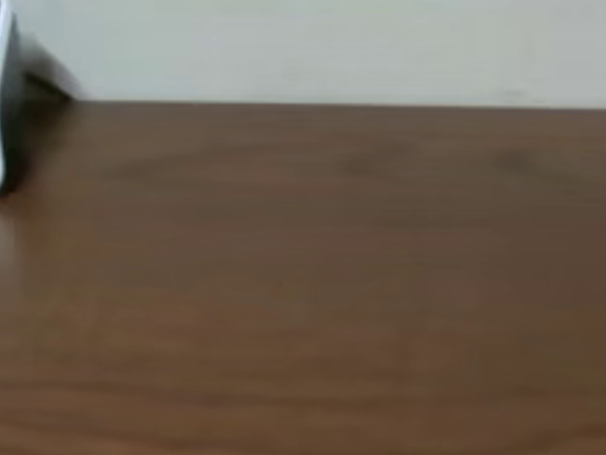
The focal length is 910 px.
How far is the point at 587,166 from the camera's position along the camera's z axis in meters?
0.531

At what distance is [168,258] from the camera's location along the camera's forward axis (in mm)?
446

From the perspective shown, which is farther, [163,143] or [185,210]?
[163,143]

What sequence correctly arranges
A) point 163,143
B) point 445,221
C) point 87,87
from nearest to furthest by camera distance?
point 445,221, point 163,143, point 87,87

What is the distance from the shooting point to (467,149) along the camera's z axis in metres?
0.551

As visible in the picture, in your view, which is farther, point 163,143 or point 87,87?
point 87,87

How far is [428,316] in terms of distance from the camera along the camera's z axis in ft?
1.326

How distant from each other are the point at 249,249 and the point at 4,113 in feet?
0.511

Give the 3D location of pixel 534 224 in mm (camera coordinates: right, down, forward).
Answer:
(120, -1, 474)

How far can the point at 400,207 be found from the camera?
0.490 metres

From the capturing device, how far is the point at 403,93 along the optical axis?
1.975 feet

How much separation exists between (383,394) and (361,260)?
0.327 ft

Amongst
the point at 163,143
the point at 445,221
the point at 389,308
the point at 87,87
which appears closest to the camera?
the point at 389,308

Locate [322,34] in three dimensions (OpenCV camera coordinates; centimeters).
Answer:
(1.2, -12.3, 58.5)

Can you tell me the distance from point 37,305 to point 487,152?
280mm

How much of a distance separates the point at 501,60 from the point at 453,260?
194mm

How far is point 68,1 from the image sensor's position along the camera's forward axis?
22.89 inches

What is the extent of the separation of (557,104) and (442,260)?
0.678 ft

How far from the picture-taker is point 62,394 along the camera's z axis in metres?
0.360

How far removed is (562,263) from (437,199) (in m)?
0.082

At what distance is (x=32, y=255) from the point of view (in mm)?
450

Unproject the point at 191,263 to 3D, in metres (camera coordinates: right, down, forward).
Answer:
(-0.055, 0.018, 0.444)
